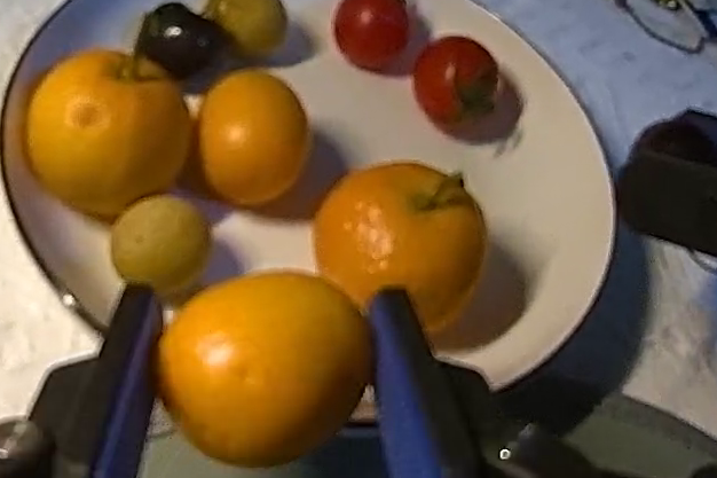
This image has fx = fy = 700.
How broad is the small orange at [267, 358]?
~3.4 centimetres
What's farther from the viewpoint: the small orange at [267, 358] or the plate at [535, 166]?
the plate
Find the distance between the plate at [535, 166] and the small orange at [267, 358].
~14.8 centimetres
